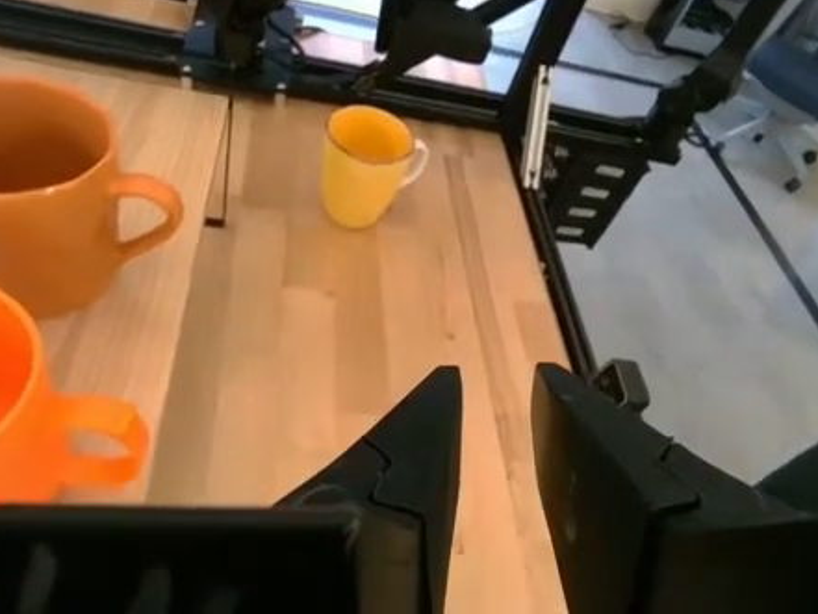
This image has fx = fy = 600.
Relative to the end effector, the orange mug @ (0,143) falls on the left.
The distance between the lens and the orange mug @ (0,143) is thirty-one centimetres.
